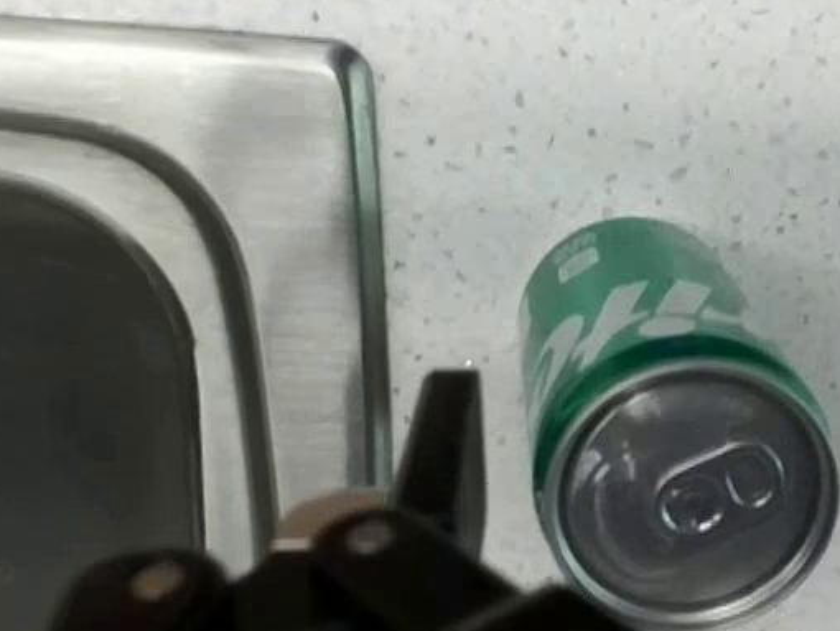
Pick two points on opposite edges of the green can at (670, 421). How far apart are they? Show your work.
True span ~ 5.2 cm
Edge pixels: (532, 437), (817, 406)
Span in the image = sqrt((817 - 532)**2 + (437 - 406)**2) = 287 px
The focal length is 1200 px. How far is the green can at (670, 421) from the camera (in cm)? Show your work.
Depth = focal length * true span / span in the image = 1200 * 5.2 / 287 = 21.7 cm
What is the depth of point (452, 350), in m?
0.314
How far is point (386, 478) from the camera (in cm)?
32.2
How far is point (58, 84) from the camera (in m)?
0.285
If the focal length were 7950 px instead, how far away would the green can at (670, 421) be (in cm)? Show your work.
Depth = focal length * true span / span in the image = 7950 * 5.2 / 287 = 144.0 cm
